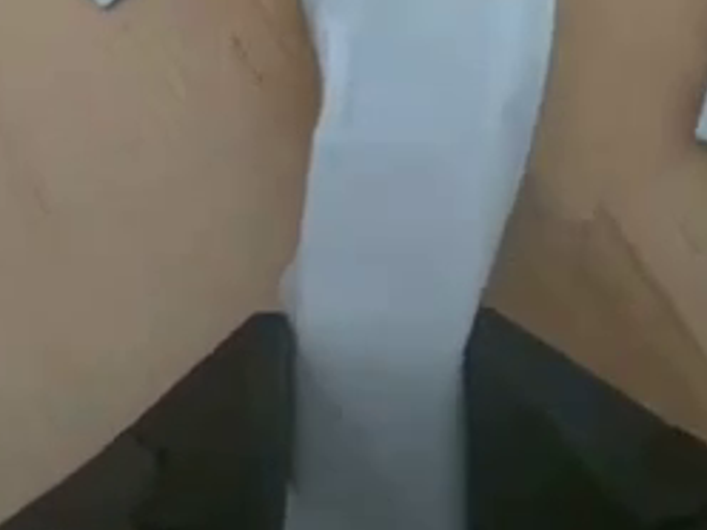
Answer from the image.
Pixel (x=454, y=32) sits 4.3 inches from the camera.
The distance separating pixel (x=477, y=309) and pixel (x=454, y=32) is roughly 1.3 inches.
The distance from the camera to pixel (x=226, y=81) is 4.7 inches.
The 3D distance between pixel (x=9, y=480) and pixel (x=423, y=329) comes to 2.3 inches.
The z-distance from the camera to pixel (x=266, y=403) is 3.2 inches.
